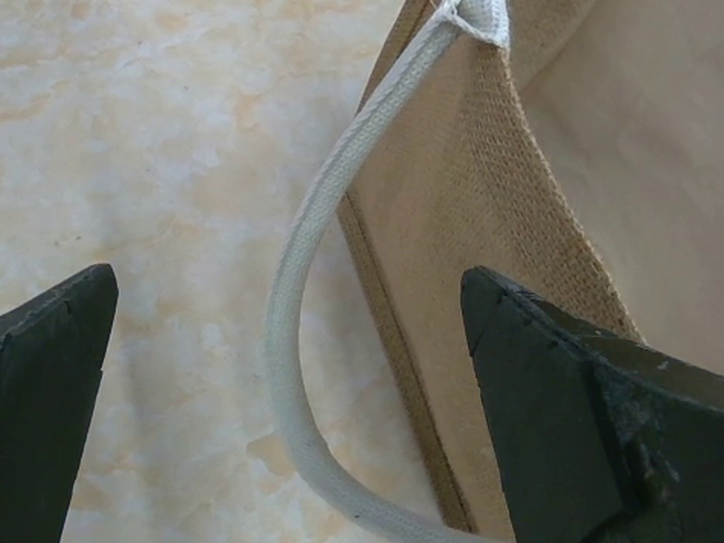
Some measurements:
If the robot was trying to centre the bag at column 584, row 165, did its aim overshoot to the right? No
If x were measured rightward from the left edge, which of the bag at column 584, row 165 and the image centre would have the higher x, the centre or the object? The object
